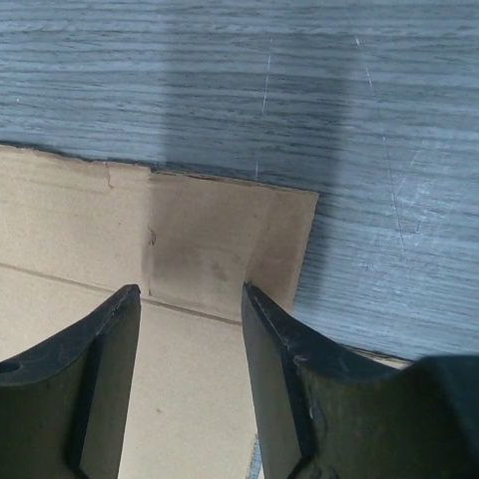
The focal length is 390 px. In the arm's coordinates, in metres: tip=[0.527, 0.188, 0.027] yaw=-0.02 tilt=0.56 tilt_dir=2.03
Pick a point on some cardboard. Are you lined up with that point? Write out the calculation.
Cardboard: at (15, 239)
Spot straight below the gripper: (194, 280)
Offset right in the image ~ -0.083 m
Offset up in the image ~ 0.008 m
Image right, in the arm's axes = (cos(yaw), sin(yaw)) = (cos(-0.02), sin(-0.02)) = (1.000, -0.020)
Image up, in the arm's axes = (-sin(yaw), cos(yaw)) = (0.020, 1.000)
Move = offset right * image right + offset up * image up = -0.083 * (1.000, -0.020) + 0.008 * (0.020, 1.000) = (-0.083, 0.010) m
New position = tip + move = (0.527, 0.188) + (-0.083, 0.010) = (0.444, 0.198) m
Length of the move = sqrt((-0.083)**2 + 0.010**2) = 0.084 m
Lined up (within 0.02 m)? 0.084 >= 0.02, so no
